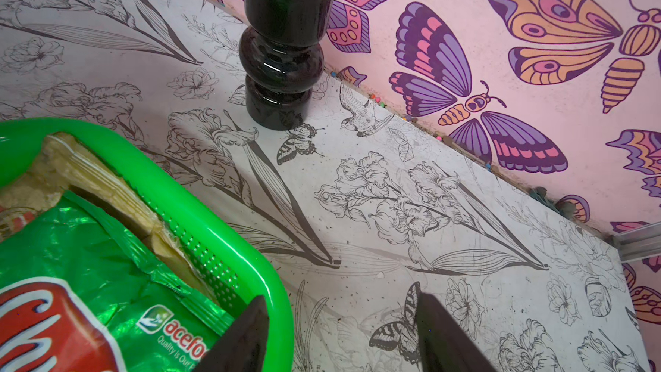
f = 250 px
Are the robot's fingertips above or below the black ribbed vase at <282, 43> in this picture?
below
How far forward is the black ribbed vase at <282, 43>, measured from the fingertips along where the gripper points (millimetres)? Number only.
228
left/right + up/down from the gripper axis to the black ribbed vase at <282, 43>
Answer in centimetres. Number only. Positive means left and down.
(6.8, -7.7)
